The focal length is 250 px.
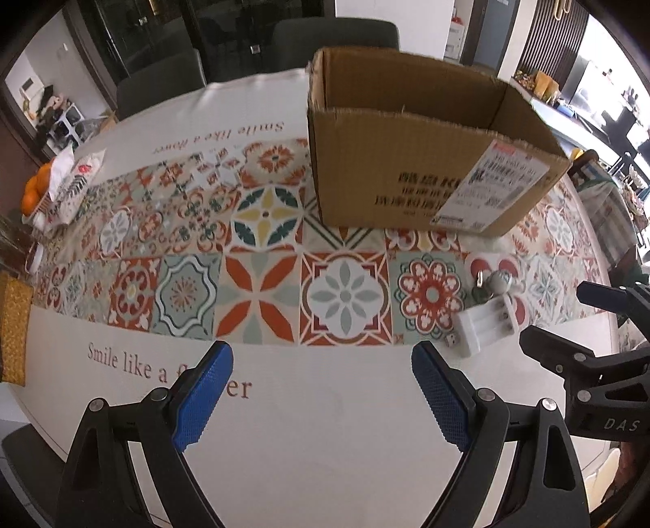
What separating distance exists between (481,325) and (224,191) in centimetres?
34.8

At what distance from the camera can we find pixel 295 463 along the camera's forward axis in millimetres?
187

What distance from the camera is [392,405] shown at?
20.3 cm

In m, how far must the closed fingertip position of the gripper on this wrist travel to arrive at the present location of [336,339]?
0.102

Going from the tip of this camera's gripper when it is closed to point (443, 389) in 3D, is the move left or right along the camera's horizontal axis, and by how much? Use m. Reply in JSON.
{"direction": "right", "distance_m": 0.045}

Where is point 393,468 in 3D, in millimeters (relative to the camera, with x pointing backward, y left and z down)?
(-179, -67, 184)

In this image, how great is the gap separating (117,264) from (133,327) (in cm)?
10.9

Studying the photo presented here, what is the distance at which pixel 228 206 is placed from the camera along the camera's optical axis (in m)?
0.292

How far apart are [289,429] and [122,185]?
488 millimetres

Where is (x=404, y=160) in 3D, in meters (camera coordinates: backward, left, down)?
(-0.163, -0.060, -0.086)

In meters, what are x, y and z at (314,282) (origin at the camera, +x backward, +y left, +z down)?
(-0.250, 0.008, 0.007)

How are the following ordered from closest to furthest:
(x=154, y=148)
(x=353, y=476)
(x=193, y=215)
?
(x=353, y=476)
(x=193, y=215)
(x=154, y=148)

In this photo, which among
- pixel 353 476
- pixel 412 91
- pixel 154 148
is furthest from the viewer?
pixel 154 148

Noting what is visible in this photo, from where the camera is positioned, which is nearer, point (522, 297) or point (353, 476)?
point (353, 476)

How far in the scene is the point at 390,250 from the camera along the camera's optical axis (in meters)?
0.258

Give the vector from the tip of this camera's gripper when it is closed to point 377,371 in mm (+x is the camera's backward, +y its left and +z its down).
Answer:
(-85, -51, 54)

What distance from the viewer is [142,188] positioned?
0.324 meters

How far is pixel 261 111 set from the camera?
0.371 m

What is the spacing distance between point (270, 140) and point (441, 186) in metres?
0.268

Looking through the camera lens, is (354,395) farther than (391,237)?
No

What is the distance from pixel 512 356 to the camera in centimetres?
20.7

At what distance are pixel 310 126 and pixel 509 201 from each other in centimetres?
19.5

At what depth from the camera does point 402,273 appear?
0.814ft

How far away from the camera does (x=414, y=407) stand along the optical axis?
201 millimetres

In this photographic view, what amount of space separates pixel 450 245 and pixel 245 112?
41.0 cm

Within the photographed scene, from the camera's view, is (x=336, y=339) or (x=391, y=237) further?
(x=391, y=237)

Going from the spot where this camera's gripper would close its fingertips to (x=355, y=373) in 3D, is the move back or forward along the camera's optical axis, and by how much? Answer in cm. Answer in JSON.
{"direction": "forward", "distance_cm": 8.6}
